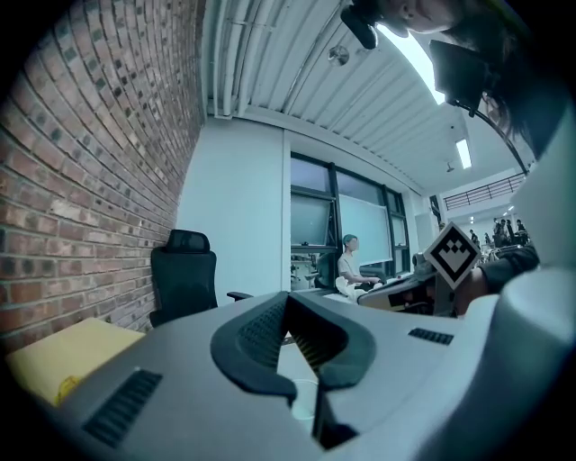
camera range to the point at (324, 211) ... 2.2 meters
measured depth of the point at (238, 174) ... 1.4 meters
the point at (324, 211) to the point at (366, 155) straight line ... 1.4 meters
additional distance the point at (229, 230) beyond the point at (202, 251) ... 0.2 meters
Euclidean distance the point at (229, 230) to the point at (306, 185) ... 1.4 meters
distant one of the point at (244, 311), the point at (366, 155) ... the point at (366, 155)
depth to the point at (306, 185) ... 2.1 meters
